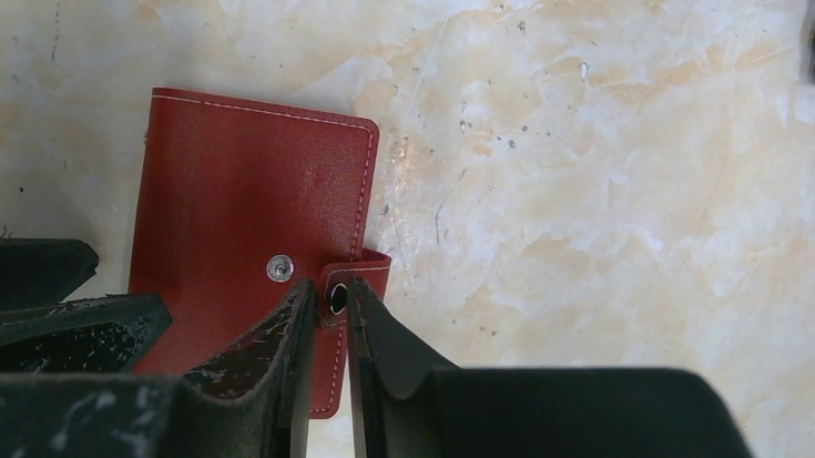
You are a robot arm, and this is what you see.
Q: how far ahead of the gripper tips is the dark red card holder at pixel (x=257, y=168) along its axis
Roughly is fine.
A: 0.03 m
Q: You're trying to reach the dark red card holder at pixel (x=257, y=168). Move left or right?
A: left
